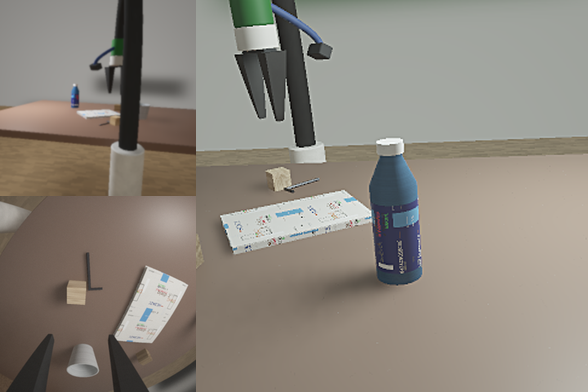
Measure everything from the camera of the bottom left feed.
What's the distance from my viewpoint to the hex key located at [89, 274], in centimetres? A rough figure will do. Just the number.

24

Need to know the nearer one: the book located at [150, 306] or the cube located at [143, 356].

book

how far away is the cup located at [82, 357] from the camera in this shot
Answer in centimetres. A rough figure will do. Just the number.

29

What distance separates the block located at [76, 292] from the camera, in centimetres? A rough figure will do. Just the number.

23

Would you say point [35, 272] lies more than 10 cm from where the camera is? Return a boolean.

True

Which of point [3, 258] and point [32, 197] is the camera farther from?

point [32, 197]

